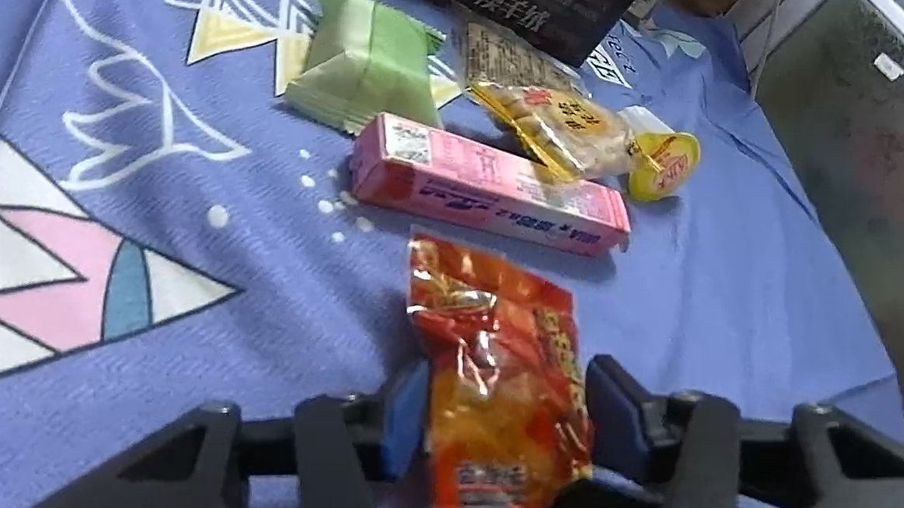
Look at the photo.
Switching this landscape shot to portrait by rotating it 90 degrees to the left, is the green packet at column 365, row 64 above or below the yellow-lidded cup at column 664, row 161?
Below.
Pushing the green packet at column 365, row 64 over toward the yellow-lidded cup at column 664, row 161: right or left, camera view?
Right.
